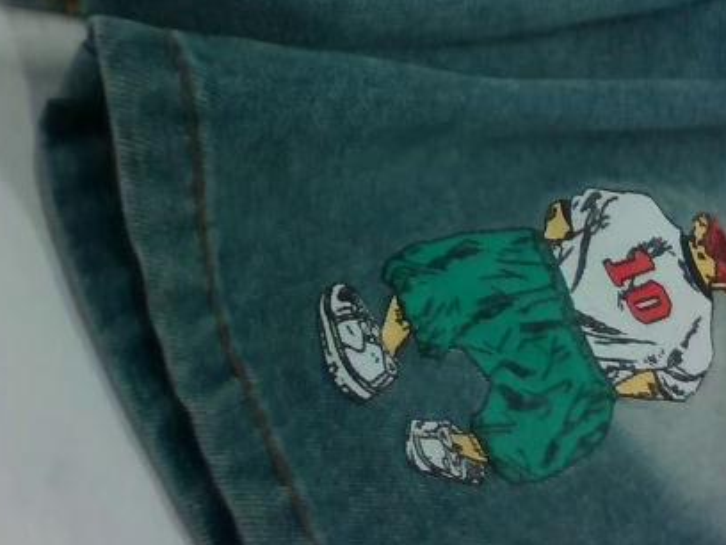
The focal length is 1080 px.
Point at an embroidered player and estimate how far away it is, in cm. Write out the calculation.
Pixel: (580, 316)
Endpoints: (495, 232), (603, 439)
Size in the image = √((603 - 495)² + (439 - 232)²) = 233 px
Physical size ≈ 5.4 cm
Distance = focal length · physical size / size in the image = 1080 · 5.4 / 233 = 25.0 cm
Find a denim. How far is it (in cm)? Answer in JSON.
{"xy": [360, 52], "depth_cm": 24.7}
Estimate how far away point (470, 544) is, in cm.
21.8
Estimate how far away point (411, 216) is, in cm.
24.8
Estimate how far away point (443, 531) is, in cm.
21.6
